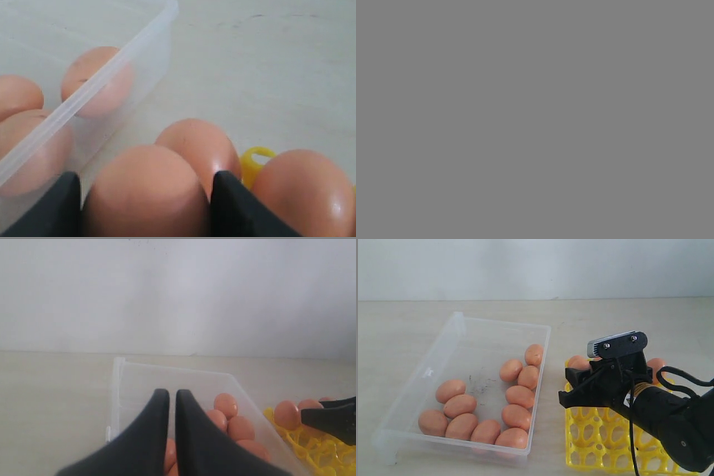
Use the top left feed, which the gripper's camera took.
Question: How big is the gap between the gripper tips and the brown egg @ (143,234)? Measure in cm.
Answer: About 3.0 centimeters straight-line.

